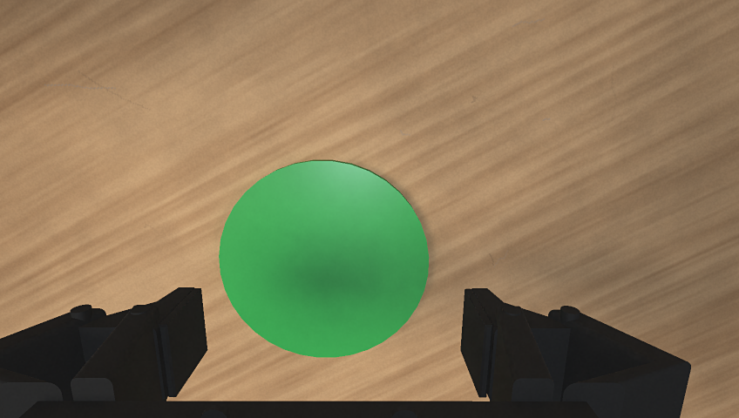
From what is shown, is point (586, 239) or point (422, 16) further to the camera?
point (586, 239)

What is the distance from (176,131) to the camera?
0.155 meters

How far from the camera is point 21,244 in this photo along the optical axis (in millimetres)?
166

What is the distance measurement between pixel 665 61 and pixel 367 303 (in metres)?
0.151

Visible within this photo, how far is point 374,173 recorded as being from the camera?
15.7 centimetres

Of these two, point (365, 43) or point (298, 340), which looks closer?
point (365, 43)

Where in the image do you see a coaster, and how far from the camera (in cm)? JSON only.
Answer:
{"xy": [323, 259], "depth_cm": 16.4}

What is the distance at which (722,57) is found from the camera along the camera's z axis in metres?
0.150

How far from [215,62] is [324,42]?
1.65 inches

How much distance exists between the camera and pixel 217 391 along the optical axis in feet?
0.602

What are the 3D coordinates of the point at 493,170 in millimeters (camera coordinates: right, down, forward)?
(50, -16, 160)

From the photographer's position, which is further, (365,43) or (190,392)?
(190,392)

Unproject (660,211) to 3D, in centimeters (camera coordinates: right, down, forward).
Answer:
(12.1, 0.1, 16.5)

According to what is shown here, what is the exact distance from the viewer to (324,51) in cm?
14.9

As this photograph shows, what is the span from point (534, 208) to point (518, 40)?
2.61 inches

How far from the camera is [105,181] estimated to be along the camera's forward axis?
0.160 metres

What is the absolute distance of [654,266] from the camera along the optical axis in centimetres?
17.0

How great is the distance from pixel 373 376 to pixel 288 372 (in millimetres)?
39
